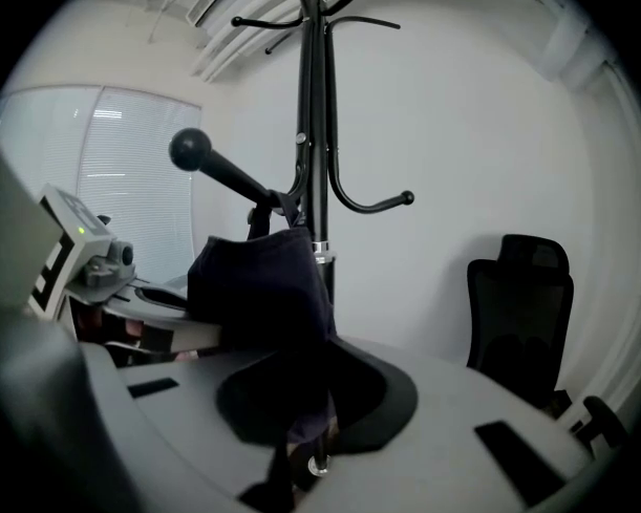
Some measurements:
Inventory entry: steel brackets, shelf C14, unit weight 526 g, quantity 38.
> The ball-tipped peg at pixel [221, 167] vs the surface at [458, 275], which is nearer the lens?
ball-tipped peg at pixel [221, 167]
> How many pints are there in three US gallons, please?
24 pints
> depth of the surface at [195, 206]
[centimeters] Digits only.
125.1
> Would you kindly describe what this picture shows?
A wide-angle view of a room with a black coat stand holding a dark fabric item, an office chair by a white wall, and windows with blinds.
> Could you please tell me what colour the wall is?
White
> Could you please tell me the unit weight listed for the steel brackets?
526 g
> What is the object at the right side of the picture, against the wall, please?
An office chair
